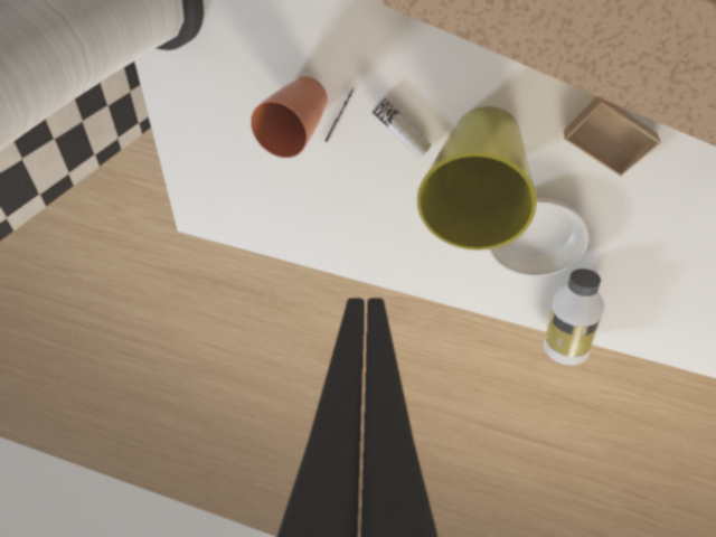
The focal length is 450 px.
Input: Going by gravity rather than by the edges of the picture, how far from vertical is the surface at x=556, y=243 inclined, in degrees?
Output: ~89 degrees
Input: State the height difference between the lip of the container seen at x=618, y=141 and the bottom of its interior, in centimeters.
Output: ~1.6 cm
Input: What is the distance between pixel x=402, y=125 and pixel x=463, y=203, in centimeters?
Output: ~9.4 cm
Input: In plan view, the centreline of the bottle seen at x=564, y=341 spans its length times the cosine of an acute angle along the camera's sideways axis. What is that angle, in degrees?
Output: ~82 degrees
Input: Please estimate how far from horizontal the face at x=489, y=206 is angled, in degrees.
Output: ~83 degrees
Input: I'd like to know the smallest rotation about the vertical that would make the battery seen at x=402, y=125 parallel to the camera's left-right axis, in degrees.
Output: ~40 degrees
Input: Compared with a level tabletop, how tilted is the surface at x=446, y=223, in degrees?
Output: ~83 degrees
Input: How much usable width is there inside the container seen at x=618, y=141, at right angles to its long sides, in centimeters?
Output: ~3.7 cm
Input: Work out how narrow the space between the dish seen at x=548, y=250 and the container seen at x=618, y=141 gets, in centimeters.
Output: ~4.9 cm
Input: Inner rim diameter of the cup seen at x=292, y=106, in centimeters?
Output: ~5.2 cm
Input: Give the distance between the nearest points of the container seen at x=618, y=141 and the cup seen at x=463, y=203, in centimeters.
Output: ~3.3 cm
